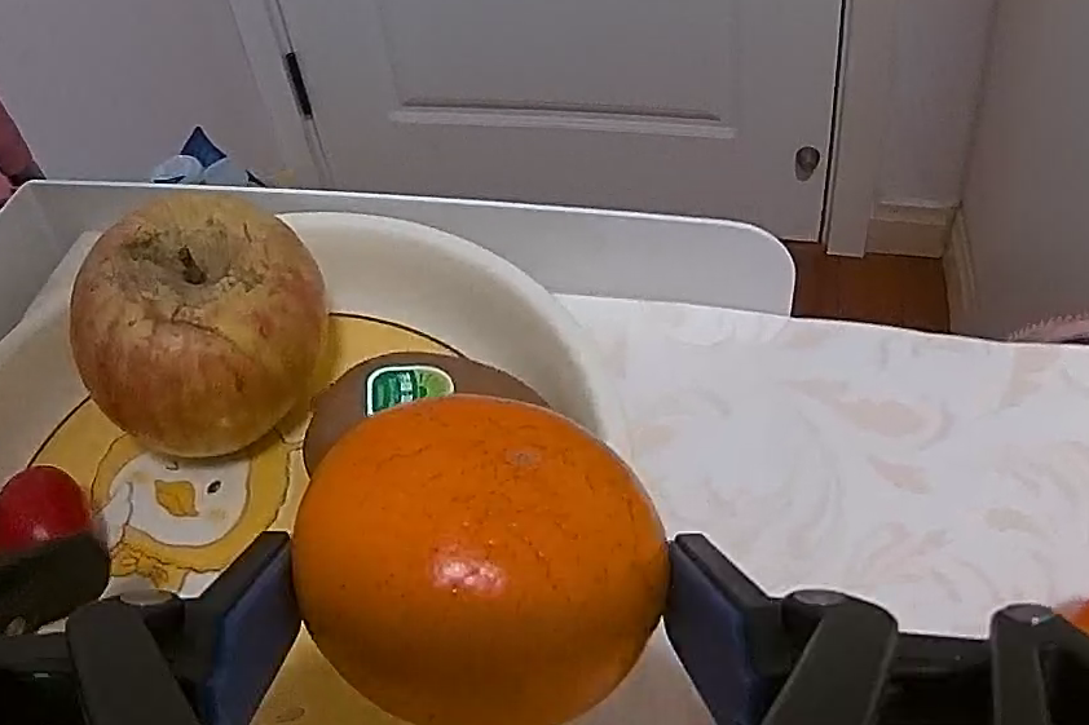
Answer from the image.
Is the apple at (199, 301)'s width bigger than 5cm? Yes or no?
Yes
